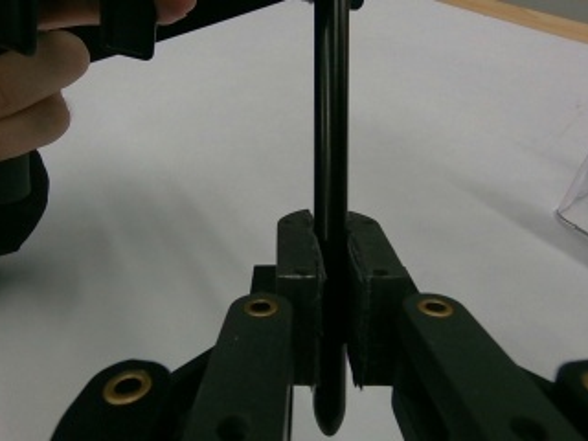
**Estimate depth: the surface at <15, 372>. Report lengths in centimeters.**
17.9 centimeters or so.

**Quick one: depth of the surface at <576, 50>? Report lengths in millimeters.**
Its depth is about 346 millimeters.

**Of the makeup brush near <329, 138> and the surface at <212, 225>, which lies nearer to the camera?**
The makeup brush near <329, 138> is nearer.

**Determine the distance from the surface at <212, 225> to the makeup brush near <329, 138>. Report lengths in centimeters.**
Looks like 17.1 centimeters.

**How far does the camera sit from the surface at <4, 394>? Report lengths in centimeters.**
I'd say 17.2 centimeters.

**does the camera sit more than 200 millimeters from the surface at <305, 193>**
yes

